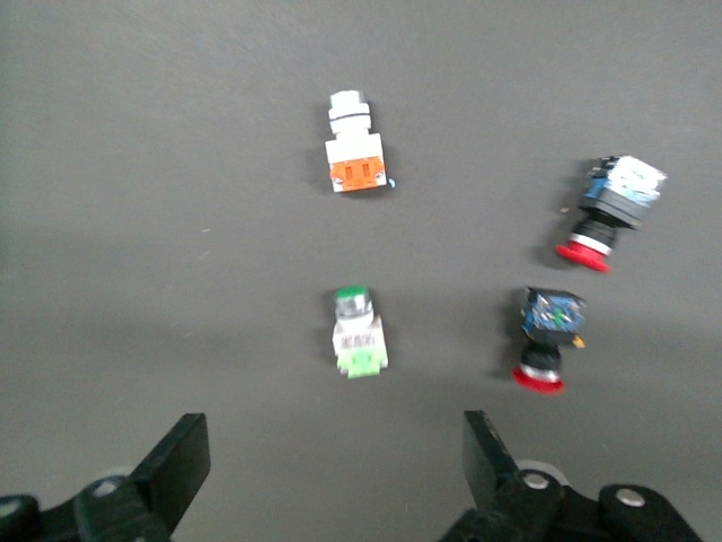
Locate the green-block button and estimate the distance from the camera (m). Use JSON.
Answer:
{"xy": [358, 338], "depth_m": 0.322}

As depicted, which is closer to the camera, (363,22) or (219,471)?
(363,22)

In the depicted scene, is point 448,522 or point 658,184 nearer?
point 658,184

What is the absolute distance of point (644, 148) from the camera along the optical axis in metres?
0.32

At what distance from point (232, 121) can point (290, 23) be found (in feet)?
0.25

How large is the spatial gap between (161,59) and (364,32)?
0.14m

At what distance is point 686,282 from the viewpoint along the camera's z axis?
13.38 inches

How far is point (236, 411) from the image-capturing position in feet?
1.21

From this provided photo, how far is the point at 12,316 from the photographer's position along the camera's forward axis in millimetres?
347

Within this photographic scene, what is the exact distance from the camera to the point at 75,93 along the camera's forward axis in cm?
30.6

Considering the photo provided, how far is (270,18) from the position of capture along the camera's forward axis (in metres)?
0.29

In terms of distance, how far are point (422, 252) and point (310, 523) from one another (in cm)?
26.7

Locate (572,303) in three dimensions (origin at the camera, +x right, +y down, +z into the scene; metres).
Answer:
(0.150, 0.020, 0.313)

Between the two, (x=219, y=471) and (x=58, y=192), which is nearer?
(x=58, y=192)

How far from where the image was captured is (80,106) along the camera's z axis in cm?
30.8

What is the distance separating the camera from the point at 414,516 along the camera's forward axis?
39.3 centimetres

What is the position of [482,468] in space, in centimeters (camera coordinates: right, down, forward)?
(3.3, 5.4, 12.3)

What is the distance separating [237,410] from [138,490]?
0.27 m
